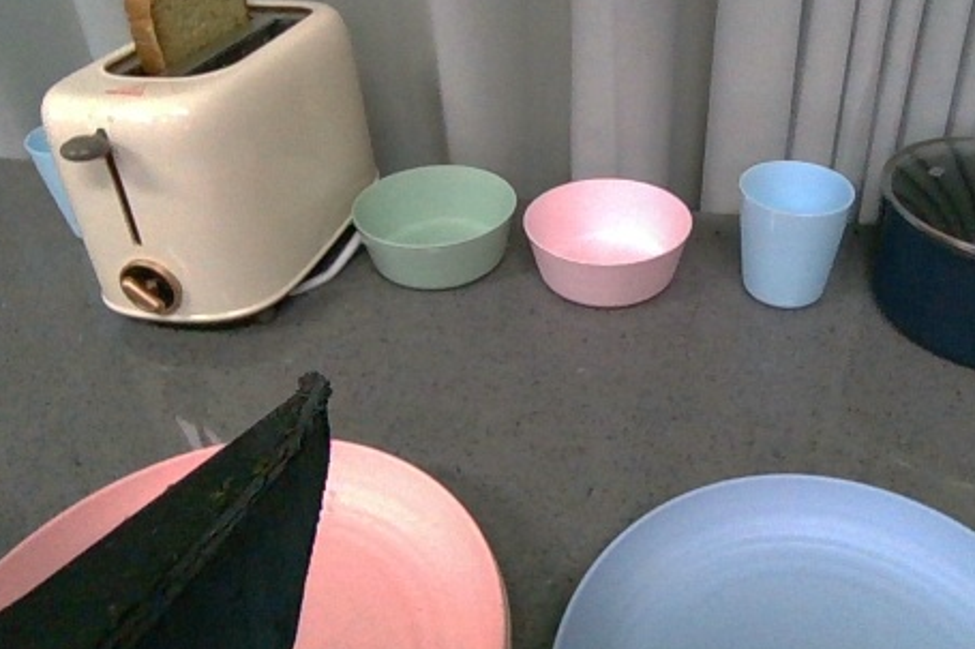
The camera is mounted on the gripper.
need to line up on the light blue plate at column 785, row 600, how much each way
In mm, please. Positive means right and down.
Answer: +74, +270
Tell me whether the pink plate at column 403, row 647 is left or right of the end effector.
Answer: left
From the tips of the fingers, how far forward along the approach axis is the light blue plate at column 785, row 600 in mm?
Answer: 172
How much more must the gripper move forward for its fingers to be level with the pink plate at column 403, row 647 in mm?
Answer: 142
